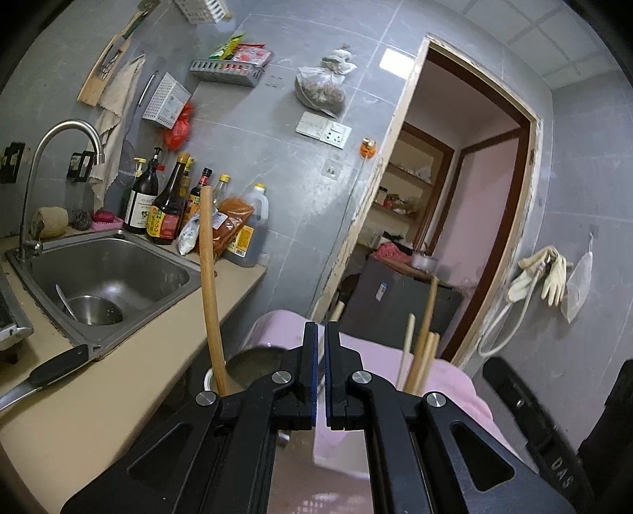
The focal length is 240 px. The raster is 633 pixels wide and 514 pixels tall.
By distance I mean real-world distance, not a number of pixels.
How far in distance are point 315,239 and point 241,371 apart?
0.697 meters

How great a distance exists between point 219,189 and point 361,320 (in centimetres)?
108.9

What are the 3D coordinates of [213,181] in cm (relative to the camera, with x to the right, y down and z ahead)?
(-36.0, -29.2, 74.5)

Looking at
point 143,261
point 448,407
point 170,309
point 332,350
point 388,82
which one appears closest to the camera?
point 448,407

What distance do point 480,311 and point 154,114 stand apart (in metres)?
1.456

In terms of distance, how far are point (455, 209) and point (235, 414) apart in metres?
2.080

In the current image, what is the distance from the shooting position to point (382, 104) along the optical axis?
2.309 feet

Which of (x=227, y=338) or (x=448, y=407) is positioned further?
(x=227, y=338)

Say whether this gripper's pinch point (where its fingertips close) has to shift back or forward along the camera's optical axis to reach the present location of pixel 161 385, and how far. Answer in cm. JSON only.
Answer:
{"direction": "forward", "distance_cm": 7.2}

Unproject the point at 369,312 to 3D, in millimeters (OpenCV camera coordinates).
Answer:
(296, 266, 1370)

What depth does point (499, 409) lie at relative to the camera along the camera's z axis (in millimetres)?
669

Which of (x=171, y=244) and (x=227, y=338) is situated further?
(x=227, y=338)

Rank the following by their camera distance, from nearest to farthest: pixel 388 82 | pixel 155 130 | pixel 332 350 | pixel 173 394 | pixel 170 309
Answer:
pixel 332 350 → pixel 173 394 → pixel 170 309 → pixel 155 130 → pixel 388 82

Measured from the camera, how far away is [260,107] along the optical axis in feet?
2.283

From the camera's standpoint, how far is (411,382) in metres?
0.153

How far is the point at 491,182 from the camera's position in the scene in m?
1.290

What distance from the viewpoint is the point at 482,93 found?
2.589 ft

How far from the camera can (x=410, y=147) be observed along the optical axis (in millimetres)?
2003

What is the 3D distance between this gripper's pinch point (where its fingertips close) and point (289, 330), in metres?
0.330

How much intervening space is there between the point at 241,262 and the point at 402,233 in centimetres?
179.8

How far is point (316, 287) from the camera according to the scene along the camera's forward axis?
0.836 meters

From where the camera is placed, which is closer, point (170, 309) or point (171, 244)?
point (170, 309)

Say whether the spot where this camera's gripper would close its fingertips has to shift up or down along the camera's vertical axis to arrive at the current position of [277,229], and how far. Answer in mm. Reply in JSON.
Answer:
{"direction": "up", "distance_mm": 158}

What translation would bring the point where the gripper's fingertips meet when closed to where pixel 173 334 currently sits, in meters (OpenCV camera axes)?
(-0.206, 0.062, 0.163)

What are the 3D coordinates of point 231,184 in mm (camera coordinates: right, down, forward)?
(-291, -278, 749)

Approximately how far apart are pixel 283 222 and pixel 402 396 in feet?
2.457

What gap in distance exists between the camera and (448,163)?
1894 millimetres
